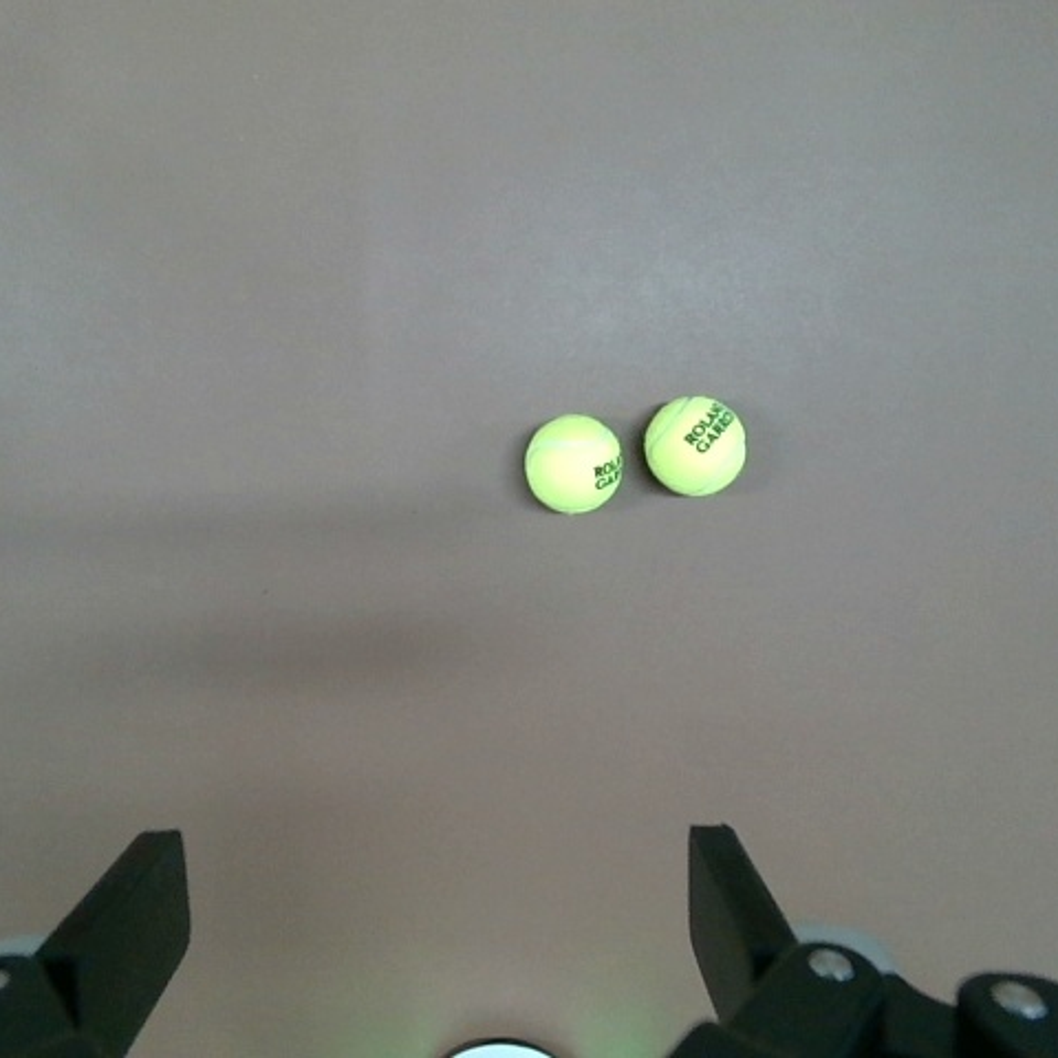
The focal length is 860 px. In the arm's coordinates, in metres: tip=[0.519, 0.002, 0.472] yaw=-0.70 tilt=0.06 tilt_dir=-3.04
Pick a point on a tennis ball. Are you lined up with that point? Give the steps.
Tennis ball: pixel (574, 452)
Going straight down, the gripper lands at: (501, 508)
Error right in the image ≈ 0.051 m
Error up in the image ≈ 0.045 m
Image right, in the arm's axes = (cos(yaw), sin(yaw)) = (cos(-0.70), sin(-0.70)) = (0.765, -0.644)
Image up, in the arm's axes = (-sin(yaw), cos(yaw)) = (0.644, 0.765)
Move = error right · image right + error up · image up = 0.051 · (0.765, -0.644) + 0.045 · (0.644, 0.765) = (0.068, 0.002) m
Goal = tip + move = (0.519, 0.002) + (0.068, 0.002) = (0.587, 0.004) m
Length of the move = √(0.068² + 0.002²) = 0.068 m
Lined up (within 0.02 m)? 0.068 ≥ 0.02, so no
